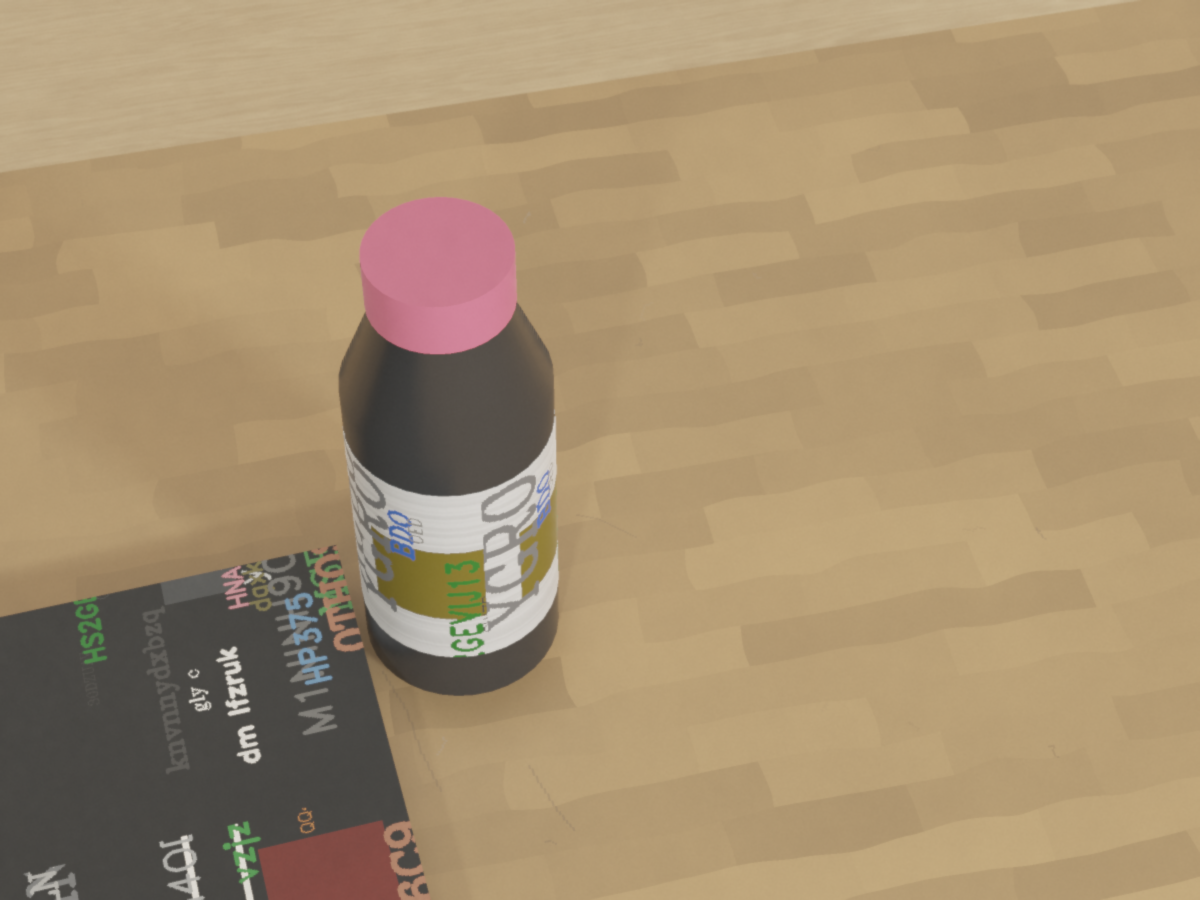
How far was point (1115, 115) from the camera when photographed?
0.671m

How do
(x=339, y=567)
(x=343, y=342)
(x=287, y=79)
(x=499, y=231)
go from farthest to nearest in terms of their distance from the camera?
(x=287, y=79) → (x=343, y=342) → (x=339, y=567) → (x=499, y=231)

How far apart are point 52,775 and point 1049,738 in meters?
0.216

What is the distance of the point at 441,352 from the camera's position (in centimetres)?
47.0

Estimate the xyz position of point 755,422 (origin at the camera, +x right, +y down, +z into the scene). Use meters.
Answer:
(0.038, -0.007, 0.598)

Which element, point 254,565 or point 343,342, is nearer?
point 254,565

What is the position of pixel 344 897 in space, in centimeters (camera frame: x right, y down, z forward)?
(-5.2, 9.2, 50.0)

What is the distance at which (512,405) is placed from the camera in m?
0.483

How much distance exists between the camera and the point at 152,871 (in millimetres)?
504

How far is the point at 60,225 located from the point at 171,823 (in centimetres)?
19.6

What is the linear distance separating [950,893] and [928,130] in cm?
23.8

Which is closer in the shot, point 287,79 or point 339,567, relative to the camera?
point 339,567

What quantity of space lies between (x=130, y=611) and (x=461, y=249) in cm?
13.3

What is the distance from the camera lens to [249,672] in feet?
1.761

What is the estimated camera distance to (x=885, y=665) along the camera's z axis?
1.806 ft

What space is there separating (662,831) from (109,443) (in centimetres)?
17.2

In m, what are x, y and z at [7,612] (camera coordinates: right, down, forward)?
(-0.136, 0.037, 0.560)

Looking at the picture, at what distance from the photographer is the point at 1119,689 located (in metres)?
0.546

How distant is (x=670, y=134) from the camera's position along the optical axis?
26.20 inches

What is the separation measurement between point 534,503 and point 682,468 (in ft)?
0.287

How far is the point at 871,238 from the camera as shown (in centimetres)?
63.9

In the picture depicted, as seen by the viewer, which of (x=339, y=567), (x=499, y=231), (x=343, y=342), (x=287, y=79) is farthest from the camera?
(x=287, y=79)
